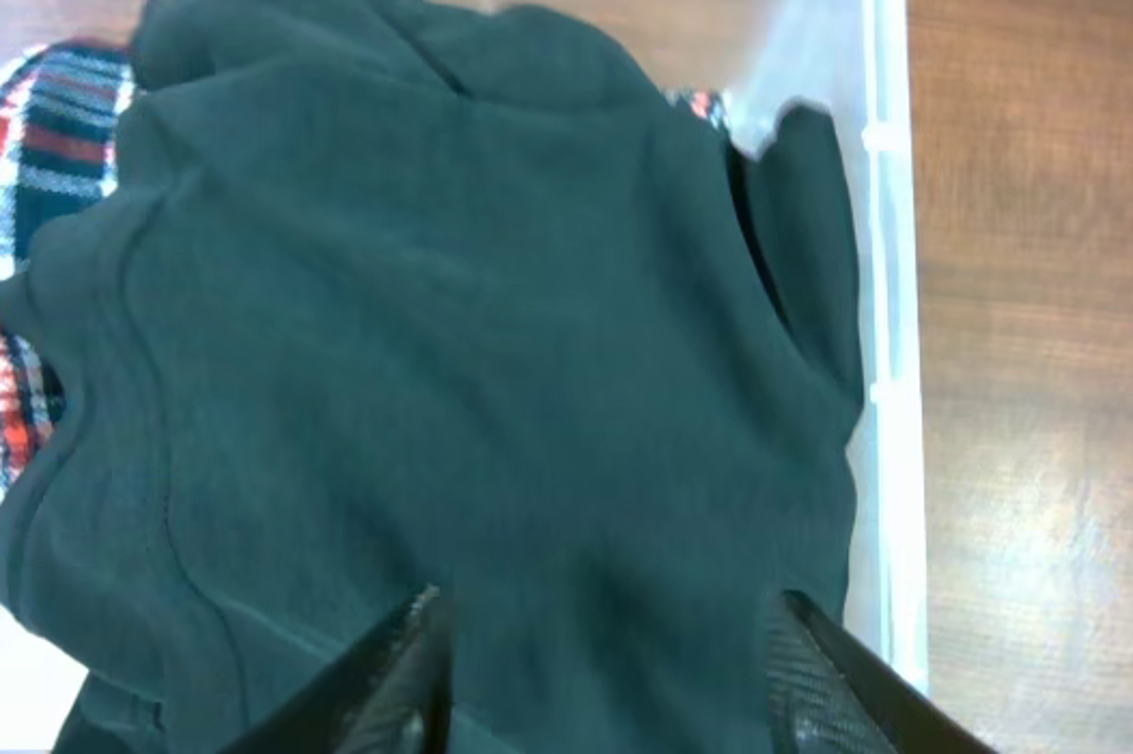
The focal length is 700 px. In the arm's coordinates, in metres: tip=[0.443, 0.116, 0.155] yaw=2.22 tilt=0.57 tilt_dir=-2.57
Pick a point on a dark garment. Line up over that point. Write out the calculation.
Dark garment: pixel (436, 347)
Spot straight below the gripper: (606, 534)
Error right in the picture ~ -0.049 m
Error up in the picture ~ 0.054 m
Picture right, in the arm's axes = (cos(yaw), sin(yaw)) = (cos(2.22), sin(2.22)) = (-0.605, 0.797)
Picture up, in the arm's axes = (-sin(yaw), cos(yaw)) = (-0.797, -0.605)
Move = error right * picture right + error up * picture up = -0.049 * (-0.605, 0.797) + 0.054 * (-0.797, -0.605) = (-0.013, -0.072) m
Goal = tip + move = (0.443, 0.116) + (-0.013, -0.072) = (0.430, 0.044) m
Length of the move = sqrt((-0.013)**2 + (-0.072)**2) = 0.073 m
Lined up to begin with (within 0.02 m)? 0.073 >= 0.02, so no
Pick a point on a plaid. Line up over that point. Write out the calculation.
Plaid: pixel (18, 216)
Spot straight below the gripper: (606, 534)
Error right in the picture ~ -0.172 m
Error up in the picture ~ 0.091 m
Picture right, in the arm's axes = (cos(yaw), sin(yaw)) = (cos(2.22), sin(2.22)) = (-0.605, 0.797)
Picture up, in the arm's axes = (-sin(yaw), cos(yaw)) = (-0.797, -0.605)
Move = error right * picture right + error up * picture up = -0.172 * (-0.605, 0.797) + 0.091 * (-0.797, -0.605) = (0.032, -0.192) m
Goal = tip + move = (0.443, 0.116) + (0.032, -0.192) = (0.475, -0.076) m
Length of the move = sqrt(0.032**2 + (-0.192)**2) = 0.195 m
Lined up to begin with (within 0.02 m)? 0.195 >= 0.02, so no
